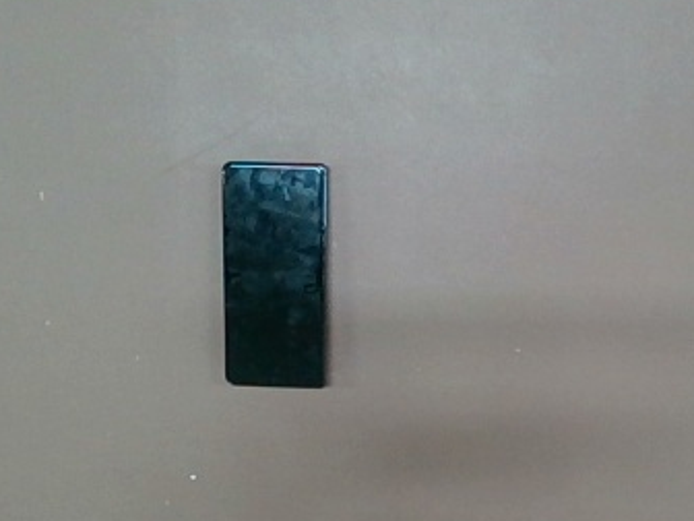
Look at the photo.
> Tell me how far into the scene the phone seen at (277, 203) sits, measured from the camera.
Its depth is about 0.551 meters.
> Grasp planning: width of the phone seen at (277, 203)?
0.072 meters, roughly.
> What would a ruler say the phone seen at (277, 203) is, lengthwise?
around 0.156 meters
